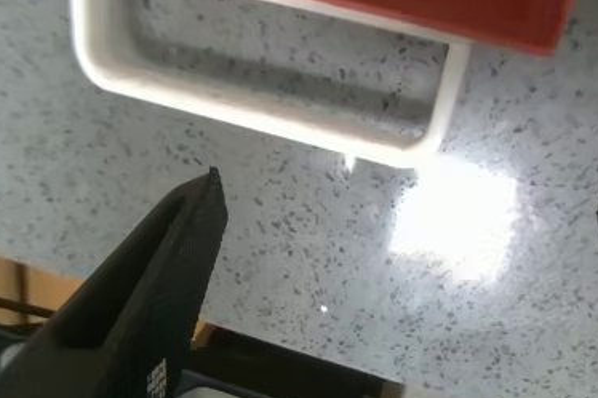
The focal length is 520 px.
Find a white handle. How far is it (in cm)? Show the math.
Location: (117, 67)
Edges: (73, 13), (453, 108)
Span in pixels = √((453 - 73)² + (108 - 13)²) = 392 px
True span ≈ 14.8 cm
Depth = focal length · true span / span in pixels = 520 · 14.8 / 392 = 19.6 cm
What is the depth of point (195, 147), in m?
0.244
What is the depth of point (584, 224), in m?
0.222
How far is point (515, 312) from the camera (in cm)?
24.3
